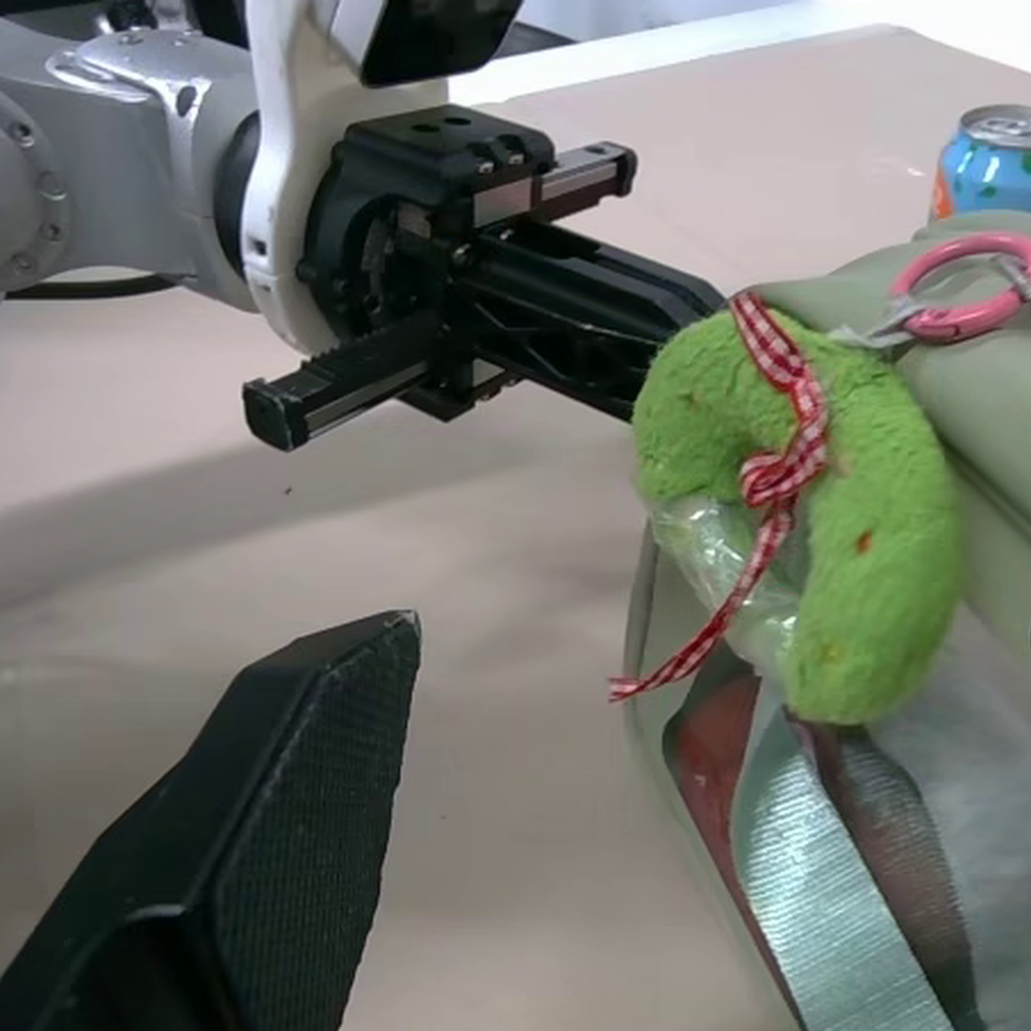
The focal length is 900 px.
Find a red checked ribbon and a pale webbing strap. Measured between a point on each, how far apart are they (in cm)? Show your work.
Red checked ribbon: pixel (772, 476), depth: about 14.6 cm
Pale webbing strap: pixel (872, 1018), depth: about 16.8 cm
Offset across the image: about 10.3 cm
Depth offset = 16.8 - 14.6 = 2.2 cm
Straight-line distance = sqrt(offset across the image^2 + depth offset^2) = sqrt(10.3^2 + 2.2^2) = 10.5 cm
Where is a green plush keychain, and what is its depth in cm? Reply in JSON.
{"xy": [884, 586], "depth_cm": 12.8}
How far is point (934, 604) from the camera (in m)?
0.129
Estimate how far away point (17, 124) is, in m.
0.202
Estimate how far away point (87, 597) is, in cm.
33.0
